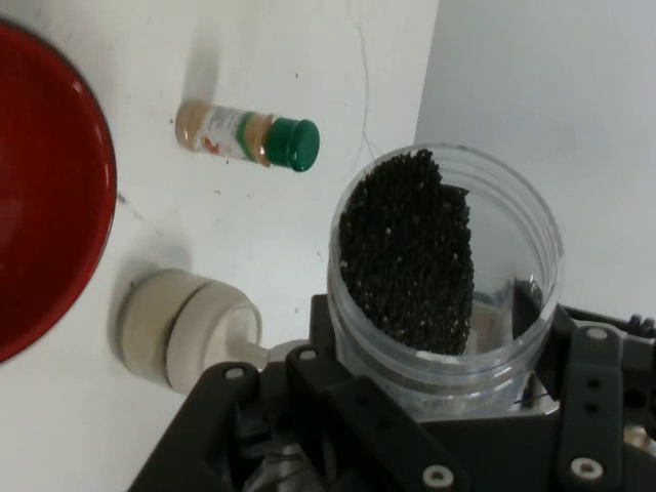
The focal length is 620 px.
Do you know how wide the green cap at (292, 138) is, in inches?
1.5 in.

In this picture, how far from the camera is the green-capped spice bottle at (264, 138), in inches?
16.5 in.

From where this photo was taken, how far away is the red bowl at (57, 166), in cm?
32.3 cm.

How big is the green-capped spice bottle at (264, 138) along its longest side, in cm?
10.7 cm.

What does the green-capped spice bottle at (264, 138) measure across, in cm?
3.2 cm.

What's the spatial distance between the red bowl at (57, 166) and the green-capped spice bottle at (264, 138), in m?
0.139 m.

